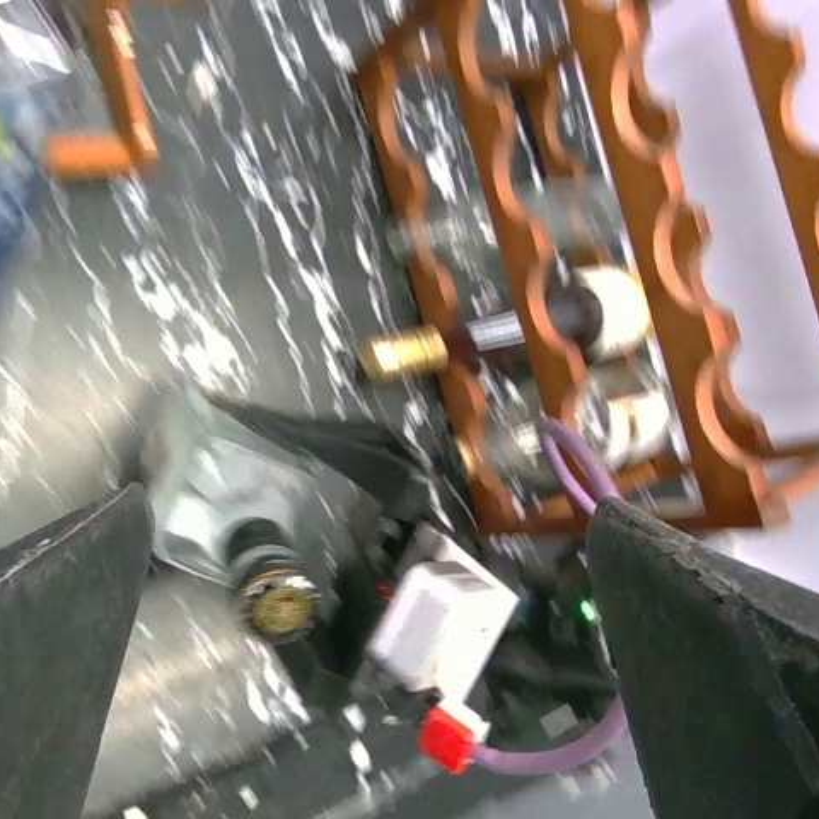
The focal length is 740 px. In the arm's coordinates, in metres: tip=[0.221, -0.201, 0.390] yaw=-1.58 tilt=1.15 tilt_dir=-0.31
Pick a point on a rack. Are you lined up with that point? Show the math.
Rack: pixel (715, 495)
Going straight down, the gripper lands at: (39, 539)
Gap right in the picture ~ 0.338 m
Gap up in the picture ~ 0.025 m
Picture right, in the arm's axes = (cos(yaw), sin(yaw)) = (cos(-1.58), sin(-1.58)) = (-0.009, -1.000)
Picture up, in the arm's axes = (-sin(yaw), cos(yaw)) = (1.000, -0.009)
Move = gap right * picture right + gap up * picture up = 0.338 * (-0.009, -1.000) + 0.025 * (1.000, -0.009) = (0.022, -0.338) m
Target = tip + move = (0.221, -0.201) + (0.022, -0.338) = (0.243, -0.539) m
Distance to move = sqrt(0.022**2 + (-0.338)**2) = 0.339 m
Lined up (within 0.02 m)? 0.339 >= 0.02, so no
